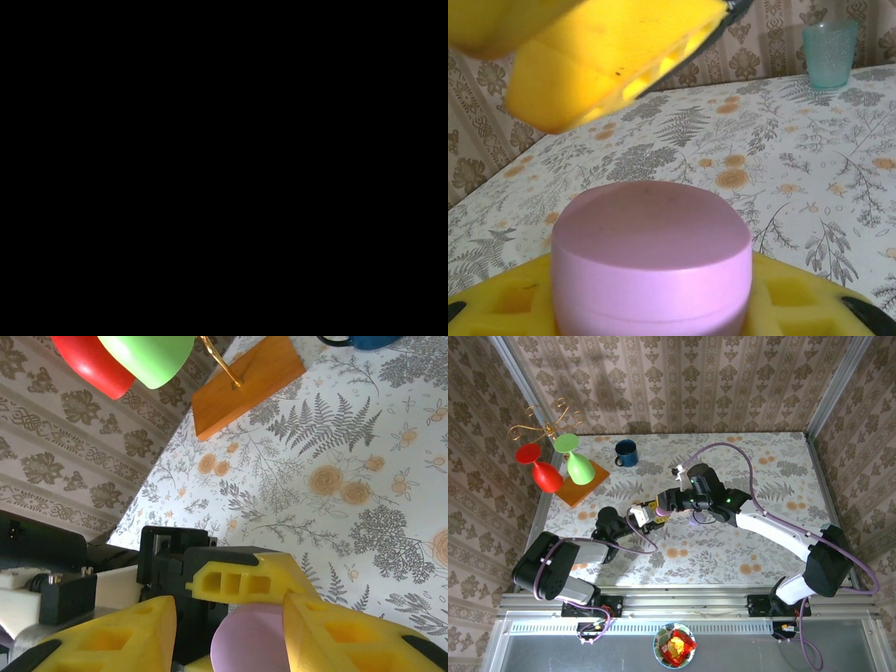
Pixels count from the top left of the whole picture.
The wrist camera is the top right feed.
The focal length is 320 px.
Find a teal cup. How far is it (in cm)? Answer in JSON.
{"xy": [829, 52], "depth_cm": 49.9}
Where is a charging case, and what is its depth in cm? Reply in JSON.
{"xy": [652, 253], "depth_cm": 4.9}
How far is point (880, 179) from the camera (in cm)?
32.4
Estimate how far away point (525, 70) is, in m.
0.078
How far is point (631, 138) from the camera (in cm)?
57.8
